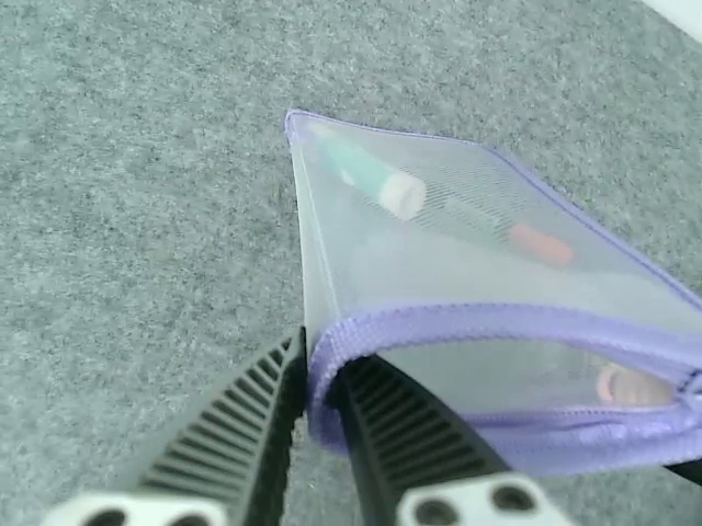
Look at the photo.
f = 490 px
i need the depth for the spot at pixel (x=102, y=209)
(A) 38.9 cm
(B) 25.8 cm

B

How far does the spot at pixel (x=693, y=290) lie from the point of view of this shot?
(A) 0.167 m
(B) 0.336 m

B

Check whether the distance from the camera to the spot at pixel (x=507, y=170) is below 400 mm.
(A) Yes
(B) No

A

